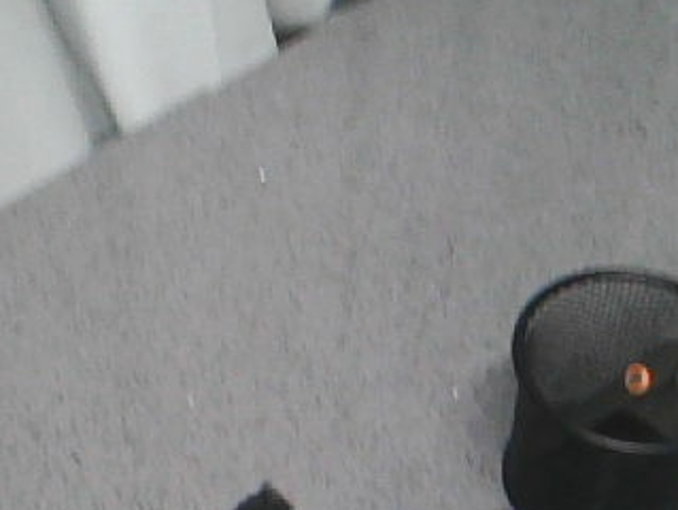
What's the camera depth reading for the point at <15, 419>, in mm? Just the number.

527

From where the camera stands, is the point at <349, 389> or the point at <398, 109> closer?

point at <349, 389>

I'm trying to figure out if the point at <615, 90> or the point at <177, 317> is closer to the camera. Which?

point at <177, 317>

